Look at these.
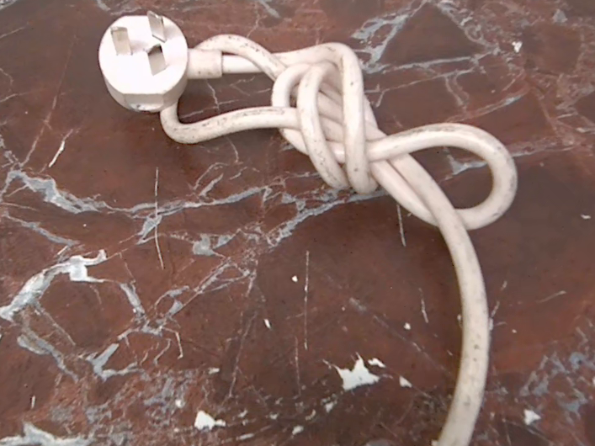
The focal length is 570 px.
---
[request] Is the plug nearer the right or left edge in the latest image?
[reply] left
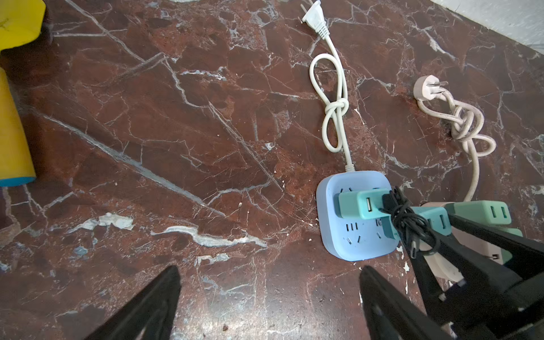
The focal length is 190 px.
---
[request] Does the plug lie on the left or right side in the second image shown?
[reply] right
